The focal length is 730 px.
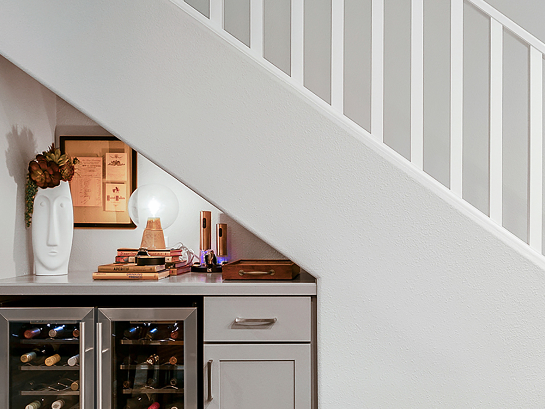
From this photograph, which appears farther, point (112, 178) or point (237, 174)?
point (112, 178)

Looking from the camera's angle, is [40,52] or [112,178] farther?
[112,178]

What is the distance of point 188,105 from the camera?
274 centimetres

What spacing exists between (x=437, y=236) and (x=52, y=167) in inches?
63.8

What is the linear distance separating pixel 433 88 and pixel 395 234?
982 millimetres

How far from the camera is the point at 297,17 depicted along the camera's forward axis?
2723 mm

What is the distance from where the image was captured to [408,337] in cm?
266

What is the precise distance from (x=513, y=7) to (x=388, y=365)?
178 cm

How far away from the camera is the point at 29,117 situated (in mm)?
3276

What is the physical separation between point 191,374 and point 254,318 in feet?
1.02

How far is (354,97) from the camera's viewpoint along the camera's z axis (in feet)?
11.0

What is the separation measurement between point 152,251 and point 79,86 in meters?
0.84

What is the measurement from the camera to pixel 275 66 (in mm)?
3076

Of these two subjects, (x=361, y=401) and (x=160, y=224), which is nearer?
(x=361, y=401)

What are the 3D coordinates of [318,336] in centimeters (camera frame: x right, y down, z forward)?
(17, 48, 268)

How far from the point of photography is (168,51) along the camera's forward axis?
274 centimetres

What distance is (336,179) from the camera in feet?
8.82

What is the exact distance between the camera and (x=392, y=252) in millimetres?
2670

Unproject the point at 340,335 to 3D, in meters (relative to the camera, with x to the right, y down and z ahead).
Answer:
(0.25, 0.48, 2.67)

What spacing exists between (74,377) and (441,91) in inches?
78.8

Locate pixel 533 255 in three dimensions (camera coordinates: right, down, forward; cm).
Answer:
(94, 18, 264)
